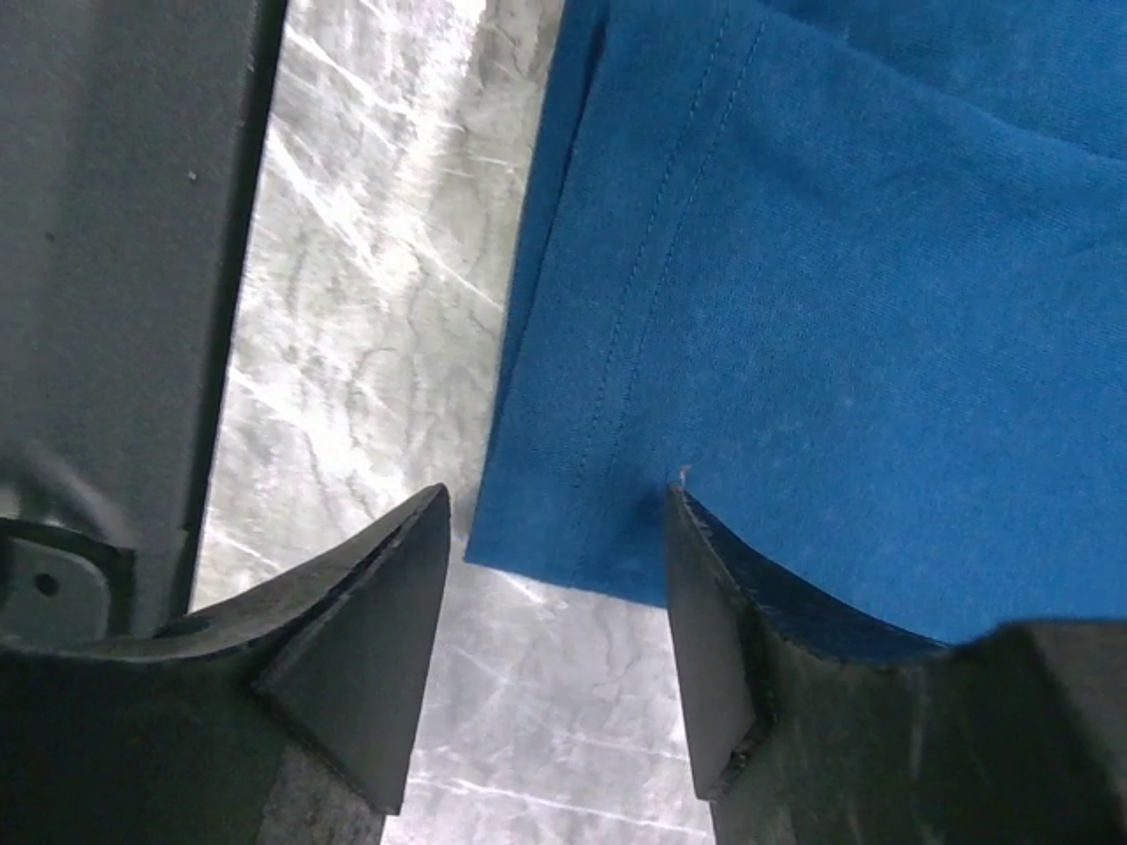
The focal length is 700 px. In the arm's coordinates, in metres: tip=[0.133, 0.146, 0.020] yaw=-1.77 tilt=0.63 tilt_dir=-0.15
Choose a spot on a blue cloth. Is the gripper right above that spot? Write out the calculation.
Blue cloth: at (819, 277)
Where the gripper would land: (556, 487)
Error right in the image ~ 0.056 m
Error up in the image ~ 0.048 m
Image right, in the arm's axes = (cos(yaw), sin(yaw)) = (cos(-1.77), sin(-1.77)) = (-0.198, -0.980)
Image up, in the arm's axes = (-sin(yaw), cos(yaw)) = (0.980, -0.198)
Move = error right * image right + error up * image up = 0.056 * (-0.198, -0.980) + 0.048 * (0.980, -0.198) = (0.036, -0.064) m
Target = tip + move = (0.133, 0.146) + (0.036, -0.064) = (0.169, 0.082) m
Length of the move = sqrt(0.036**2 + (-0.064)**2) = 0.073 m
Lined up (within 0.02 m)? 0.073 >= 0.02, so no
